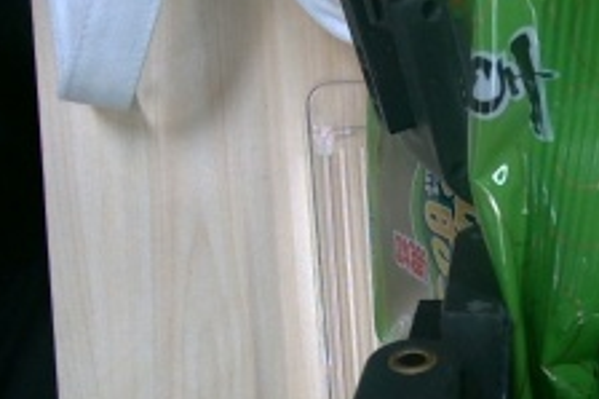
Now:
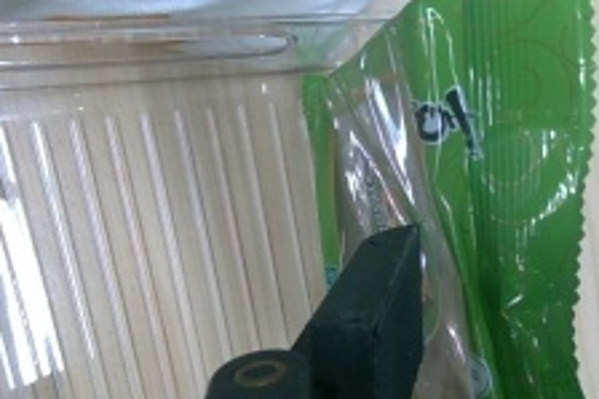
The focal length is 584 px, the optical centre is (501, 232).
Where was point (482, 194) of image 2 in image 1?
moved
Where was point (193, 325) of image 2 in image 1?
hidden
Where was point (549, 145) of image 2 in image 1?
moved
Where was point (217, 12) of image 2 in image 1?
hidden
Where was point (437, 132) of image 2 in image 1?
moved
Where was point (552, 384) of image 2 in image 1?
moved
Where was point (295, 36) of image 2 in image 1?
hidden
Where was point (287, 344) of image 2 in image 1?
hidden
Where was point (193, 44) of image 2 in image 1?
hidden
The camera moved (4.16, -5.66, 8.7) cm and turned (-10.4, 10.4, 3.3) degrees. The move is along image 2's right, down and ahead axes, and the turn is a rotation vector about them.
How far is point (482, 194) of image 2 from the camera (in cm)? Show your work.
Same point in image 1: it moved, so can't triangulate
Estimated depth ≈ 10.2 cm
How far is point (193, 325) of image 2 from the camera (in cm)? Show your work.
Same point in image 1: hidden, so can't triangulate
Estimated depth ≈ 21.3 cm
